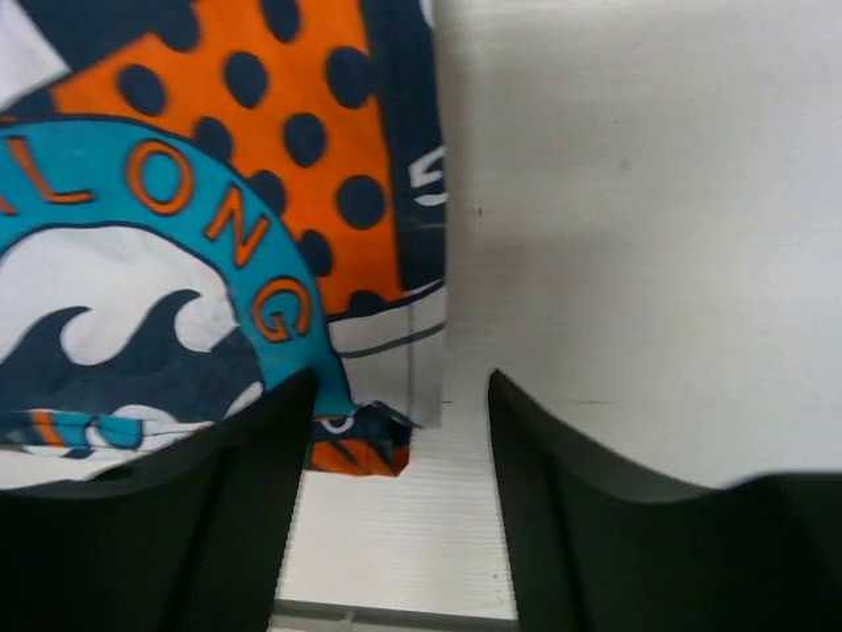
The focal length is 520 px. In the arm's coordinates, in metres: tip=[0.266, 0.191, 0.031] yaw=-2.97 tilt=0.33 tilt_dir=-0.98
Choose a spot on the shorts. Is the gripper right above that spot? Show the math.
Shorts: pixel (362, 449)
Going straight down, the gripper lands at: (399, 381)
Error right in the picture ≈ -0.011 m
Error up in the picture ≈ -0.023 m
Picture right, in the arm's axes = (cos(yaw), sin(yaw)) = (cos(-2.97), sin(-2.97)) = (-0.985, -0.171)
Picture up, in the arm's axes = (-sin(yaw), cos(yaw)) = (0.171, -0.985)
Move = error right × picture right + error up × picture up = -0.011 × (-0.985, -0.171) + (-0.023) × (0.171, -0.985) = (0.007, 0.025) m
New position = tip + move = (0.266, 0.191) + (0.007, 0.025) = (0.273, 0.216) m
Distance to move = √(0.007² + 0.025²) = 0.026 m
Lined up (within 0.02 m)? 0.026 ≥ 0.02, so no
